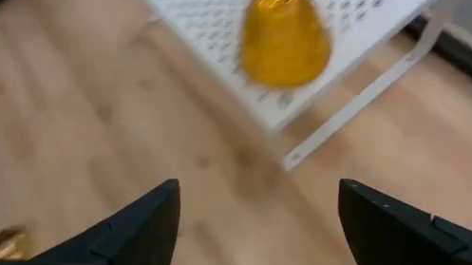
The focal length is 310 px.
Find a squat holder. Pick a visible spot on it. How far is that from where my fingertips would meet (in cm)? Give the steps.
Where the fingertips would meet: pixel (266, 196), depth ≈ 10.9 cm
Squat holder: pixel (285, 35), depth ≈ 19.1 cm
Forward = object depth - fingertip depth = 19.1 - 10.9 = 8.2 cm
Right of the fingertips ≈ 2.0 cm
Down from the fingertips ≈ -8.6 cm
Total distance = √(forward² + right² + down²) = √(8.2² + 2.0² + (-8.6)²) = 12.0 cm
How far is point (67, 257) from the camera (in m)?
0.057
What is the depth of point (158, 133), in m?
0.390
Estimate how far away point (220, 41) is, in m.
0.243
